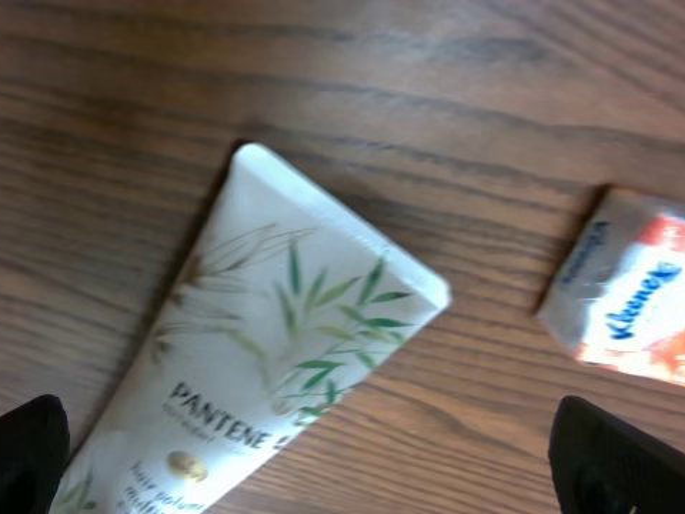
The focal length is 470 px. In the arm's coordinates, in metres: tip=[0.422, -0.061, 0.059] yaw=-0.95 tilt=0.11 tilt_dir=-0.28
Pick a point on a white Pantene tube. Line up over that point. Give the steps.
White Pantene tube: at (303, 297)
Going straight down, the gripper lands at: (285, 323)
Offset right in the image ≈ 0.006 m
Offset up in the image ≈ 0.007 m
Image right, in the arm's axes = (cos(yaw), sin(yaw)) = (cos(-0.95), sin(-0.95)) = (0.582, -0.813)
Image up, in the arm's axes = (-sin(yaw), cos(yaw)) = (0.813, 0.582)
Move = offset right · image right + offset up · image up = 0.006 · (0.582, -0.813) + 0.007 · (0.813, 0.582) = (0.009, -0.001) m
New position = tip + move = (0.422, -0.061) + (0.009, -0.001) = (0.431, -0.062) m
Length of the move = √(0.009² + (-0.001)²) = 0.009 m
Lined up before the move (within 0.02 m)? 0.009 < 0.02, so yes
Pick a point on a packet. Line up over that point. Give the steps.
Packet: at (648, 306)
Going straight down, the gripper lands at: (285, 323)
Offset right in the image ≈ 0.108 m
Offset up in the image ≈ 0.004 m
Image right, in the arm's axes = (cos(yaw), sin(yaw)) = (cos(-0.95), sin(-0.95)) = (0.582, -0.813)
Image up, in the arm's axes = (-sin(yaw), cos(yaw)) = (0.813, 0.582)
Move = offset right · image right + offset up · image up = 0.108 · (0.582, -0.813) + 0.004 · (0.813, 0.582) = (0.066, -0.085) m
New position = tip + move = (0.422, -0.061) + (0.066, -0.085) = (0.488, -0.146) m
Length of the move = √(0.066² + (-0.085)²) = 0.108 m
Lined up before the move (within 0.02 m)? 0.108 ≥ 0.02, so no
